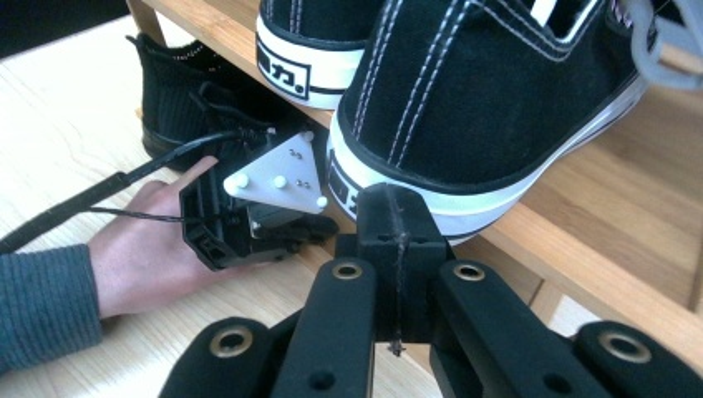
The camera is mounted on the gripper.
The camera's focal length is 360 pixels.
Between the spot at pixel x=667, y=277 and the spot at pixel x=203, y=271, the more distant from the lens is the spot at pixel x=203, y=271.
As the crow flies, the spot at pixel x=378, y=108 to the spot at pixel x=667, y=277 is 13 cm.
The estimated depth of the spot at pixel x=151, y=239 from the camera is 24 cm.
